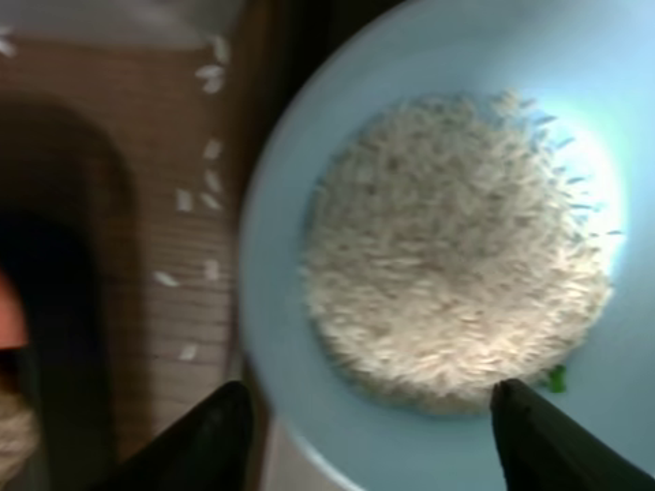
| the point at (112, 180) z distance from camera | 131 mm |
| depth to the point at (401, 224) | 124 mm |
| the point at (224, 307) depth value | 138 mm |
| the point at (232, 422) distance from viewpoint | 85 mm |
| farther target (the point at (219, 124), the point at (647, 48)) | the point at (219, 124) |
